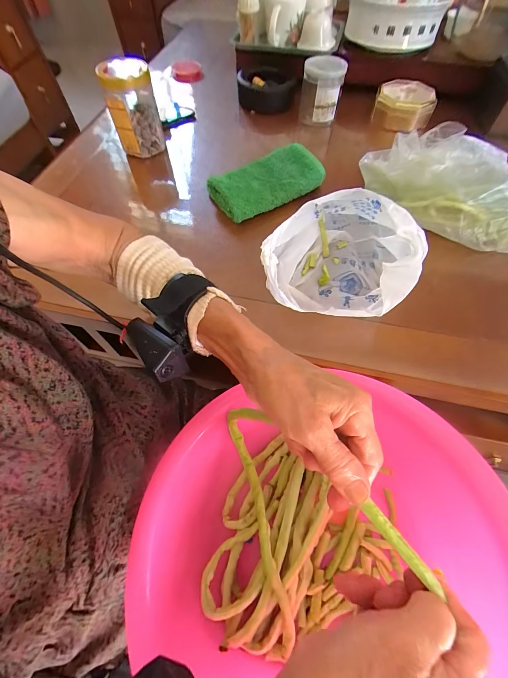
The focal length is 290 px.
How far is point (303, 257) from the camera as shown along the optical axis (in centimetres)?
43.7

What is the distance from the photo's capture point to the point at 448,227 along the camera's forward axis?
17.79 inches

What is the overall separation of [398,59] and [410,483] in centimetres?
91.6

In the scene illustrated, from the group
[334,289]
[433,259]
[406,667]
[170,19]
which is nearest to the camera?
[406,667]

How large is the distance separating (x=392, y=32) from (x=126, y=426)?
0.974 m

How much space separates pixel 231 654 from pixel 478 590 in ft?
0.704

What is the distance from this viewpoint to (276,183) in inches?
19.88

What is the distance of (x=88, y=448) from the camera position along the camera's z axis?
10.25 inches

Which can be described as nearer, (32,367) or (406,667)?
(406,667)

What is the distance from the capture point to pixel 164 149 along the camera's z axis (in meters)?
0.600

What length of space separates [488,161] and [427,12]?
0.502 meters

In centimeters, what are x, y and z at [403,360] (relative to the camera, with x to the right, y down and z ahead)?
(19.6, 2.9, 38.3)

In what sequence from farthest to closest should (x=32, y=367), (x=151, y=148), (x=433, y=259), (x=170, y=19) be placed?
(x=170, y=19), (x=151, y=148), (x=433, y=259), (x=32, y=367)

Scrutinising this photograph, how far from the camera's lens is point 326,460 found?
0.588 ft

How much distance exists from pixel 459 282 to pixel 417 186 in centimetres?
17.5

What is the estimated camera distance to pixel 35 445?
20.4 centimetres

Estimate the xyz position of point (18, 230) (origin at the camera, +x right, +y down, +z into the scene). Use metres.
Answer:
(-0.159, -0.073, 0.197)

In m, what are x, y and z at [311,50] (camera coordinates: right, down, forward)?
(0.133, -0.665, 0.676)

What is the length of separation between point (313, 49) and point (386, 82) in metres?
0.197

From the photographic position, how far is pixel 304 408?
18.1 cm

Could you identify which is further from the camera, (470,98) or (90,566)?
(470,98)

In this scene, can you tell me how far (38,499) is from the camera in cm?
20.5

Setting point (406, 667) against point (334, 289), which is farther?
point (334, 289)
